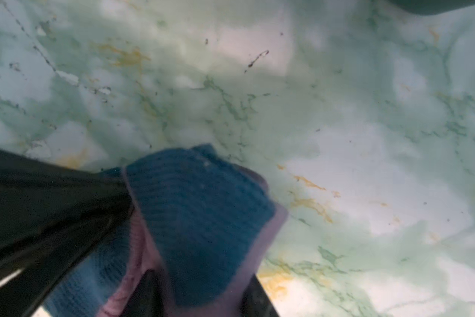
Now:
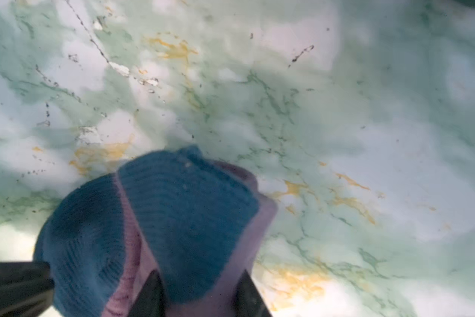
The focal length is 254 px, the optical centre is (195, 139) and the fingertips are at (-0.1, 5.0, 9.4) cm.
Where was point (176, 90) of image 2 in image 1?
[130, 99]
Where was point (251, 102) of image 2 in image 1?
[209, 109]
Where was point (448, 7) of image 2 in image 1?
[393, 12]
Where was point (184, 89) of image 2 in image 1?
[139, 97]
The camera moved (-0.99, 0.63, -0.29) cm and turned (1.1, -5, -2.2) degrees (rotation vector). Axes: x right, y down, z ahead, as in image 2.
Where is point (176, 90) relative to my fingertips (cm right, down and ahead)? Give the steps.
Match in image 1: (130, 99)
Lens distortion: small
Corrected for the turn = (130, 99) rotated by (-1.1, 5, 2.2) degrees = (155, 103)
Shift in x = 155 - 176 = -21 px
Pixels from centre = 155 - 195 = -40 px
Depth = (focal length × move right - pixels from centre × move ahead) / shift = (254 × (-0.99) - (-40) × (-0.29)) / (-21) = (-251.46 - 11.6) / (-21) = -263.06 / (-21) = 12.5 cm
Right of the camera ≈ -0.9 cm
Down from the camera ≈ -2.2 cm
Offset = (right, down, depth) - fingertips = (-0.9, -2.2, 12.5) - (-0.1, 5.0, 9.4) = (-0.8, -7.2, 3.1) cm
Between the fingers? no
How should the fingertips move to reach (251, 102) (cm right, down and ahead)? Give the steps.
Match in image 1: (209, 109)
Lens distortion: small
Corrected for the turn = (209, 109) rotated by (-1.1, 5, 2.2) degrees = (232, 115)
Shift in x = 232 - 251 = -19 px
Pixels from centre = 232 - 195 = 37 px
Depth = (focal length × move right - pixels from centre × move ahead) / shift = (254 × (-0.99) - 37 × (-0.29)) / (-19) = (-251.46 - (-10.73)) / (-19) = -240.73 / (-19) = 12.7 cm
Right of the camera = (x - centre x) × depth / focal length = (251 - 195) × 12.7 / 254 = 2.8 cm
Down from the camera = (y - centre y) × depth / focal length = (102 - 139) × 12.7 / 254 = -1.8 cm
Offset = (right, down, depth) - fingertips = (2.8, -1.8, 12.7) - (-0.1, 5.0, 9.4) = (2.9, -6.8, 3.3) cm
Between the fingers? no
